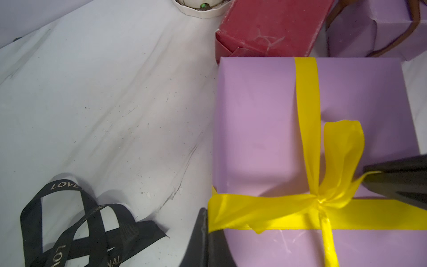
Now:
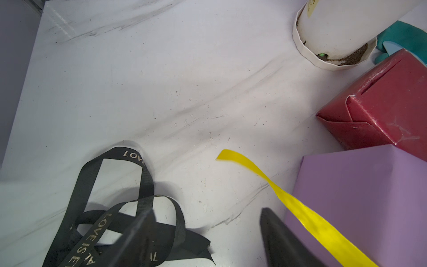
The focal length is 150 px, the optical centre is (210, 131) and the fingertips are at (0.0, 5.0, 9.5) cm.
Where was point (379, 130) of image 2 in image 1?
[250, 48]
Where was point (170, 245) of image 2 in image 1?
[122, 246]
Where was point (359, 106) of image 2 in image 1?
[227, 36]
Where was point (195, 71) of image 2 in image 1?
[96, 80]
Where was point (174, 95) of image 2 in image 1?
[84, 112]
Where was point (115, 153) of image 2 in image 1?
[45, 190]
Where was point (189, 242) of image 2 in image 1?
[142, 232]
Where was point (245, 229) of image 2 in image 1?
[189, 194]
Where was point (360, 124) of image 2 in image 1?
[236, 51]
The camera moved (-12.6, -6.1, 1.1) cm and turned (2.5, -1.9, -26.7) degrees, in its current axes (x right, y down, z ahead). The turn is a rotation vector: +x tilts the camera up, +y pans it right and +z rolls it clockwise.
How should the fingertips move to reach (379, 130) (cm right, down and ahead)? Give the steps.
Match in image 1: (250, 48)
Lens distortion: small
Corrected for the turn = (250, 48) rotated by (-2.5, 1.9, 26.7) degrees = (286, 83)
Disparity in x = 286 - 379 = -93 px
Pixels from centre = 286 - 210 = 76 px
Depth = (focal length * move right - pixels from centre * move ahead) / disparity = (150 * (-12.6) - 76 * 1.1) / (-93) = (-1890 - 83.6) / (-93) = -1973.6 / (-93) = 21.2 cm
Right of the camera ≈ 24.1 cm
Down from the camera ≈ -0.1 cm
From the fingertips = (right, down, depth) - fingertips = (24.1, -0.1, 21.2) - (0.0, 5.0, 9.5) = (24.1, -5.1, 11.7) cm
Between the fingers? no
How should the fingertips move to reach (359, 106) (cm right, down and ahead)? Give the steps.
Match in image 1: (227, 36)
Lens distortion: small
Corrected for the turn = (227, 36) rotated by (-2.5, 1.9, 26.7) degrees = (270, 62)
Disparity in x = 270 - 359 = -89 px
Pixels from centre = 270 - 210 = 60 px
Depth = (focal length * move right - pixels from centre * move ahead) / disparity = (150 * (-12.6) - 60 * 1.1) / (-89) = (-1890 - 66) / (-89) = -1956 / (-89) = 22.0 cm
Right of the camera ≈ 22.1 cm
Down from the camera ≈ -3.5 cm
From the fingertips = (right, down, depth) - fingertips = (22.1, -3.5, 22.0) - (0.0, 5.0, 9.5) = (22.1, -8.5, 12.5) cm
Between the fingers? no
